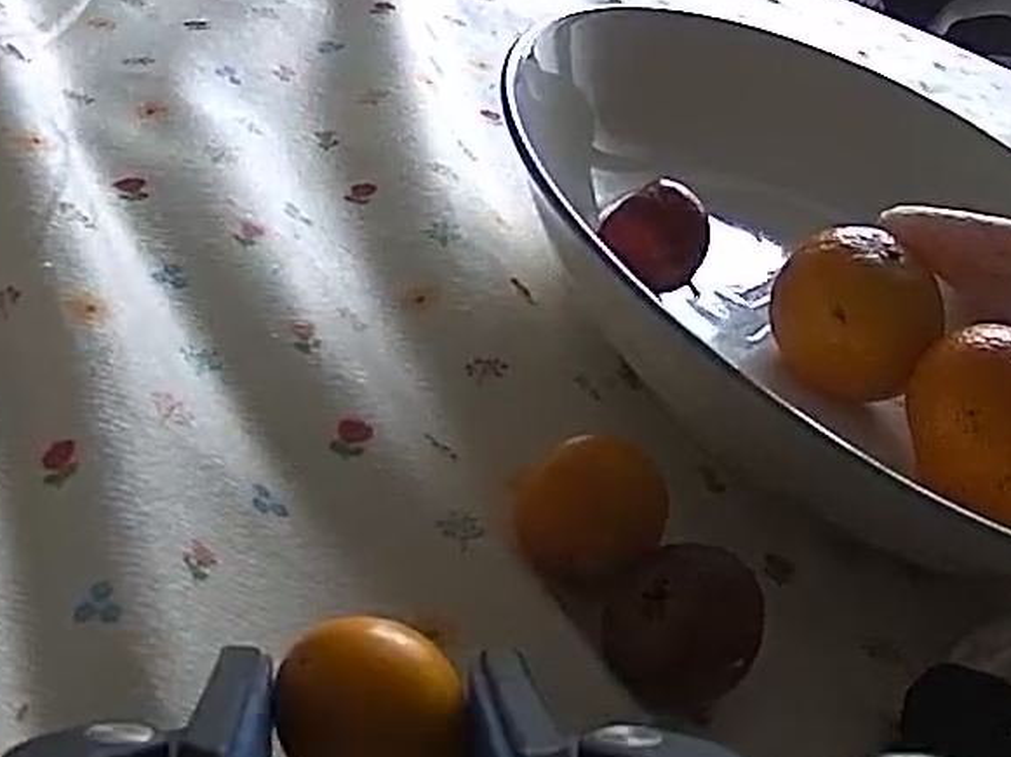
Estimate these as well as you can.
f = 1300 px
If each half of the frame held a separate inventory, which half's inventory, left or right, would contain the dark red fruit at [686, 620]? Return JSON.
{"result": "right"}

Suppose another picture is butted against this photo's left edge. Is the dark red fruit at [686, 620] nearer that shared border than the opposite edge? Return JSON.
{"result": "no"}

